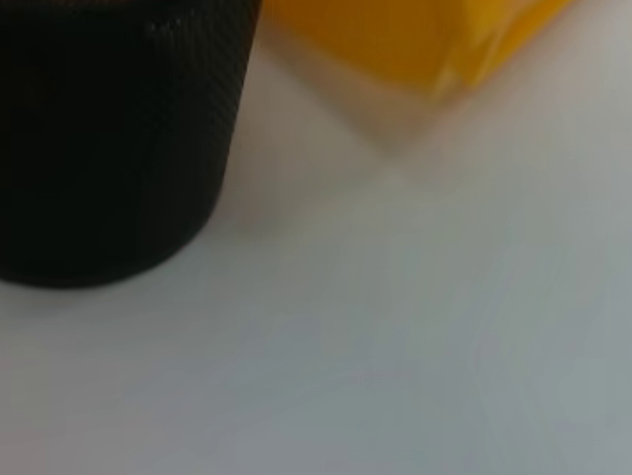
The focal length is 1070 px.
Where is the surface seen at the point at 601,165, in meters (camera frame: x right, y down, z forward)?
(0.105, -0.027, 0.393)

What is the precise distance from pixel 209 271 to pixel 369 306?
0.054 metres

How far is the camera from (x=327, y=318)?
1.142 ft

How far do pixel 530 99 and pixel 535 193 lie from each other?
41 mm

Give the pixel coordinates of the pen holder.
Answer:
(50,41)

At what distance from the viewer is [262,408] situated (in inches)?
13.01

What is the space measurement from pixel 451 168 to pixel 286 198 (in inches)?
2.43

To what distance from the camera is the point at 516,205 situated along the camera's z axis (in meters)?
0.380

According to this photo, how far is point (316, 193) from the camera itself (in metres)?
0.370

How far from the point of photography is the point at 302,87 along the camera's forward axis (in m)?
0.390

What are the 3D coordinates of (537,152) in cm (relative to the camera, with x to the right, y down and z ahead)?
(8.1, -3.1, 39.2)

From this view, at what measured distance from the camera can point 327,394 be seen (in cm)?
33.6

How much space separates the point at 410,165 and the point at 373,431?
0.100m

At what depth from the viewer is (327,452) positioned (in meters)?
0.327

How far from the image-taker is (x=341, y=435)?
33.0cm
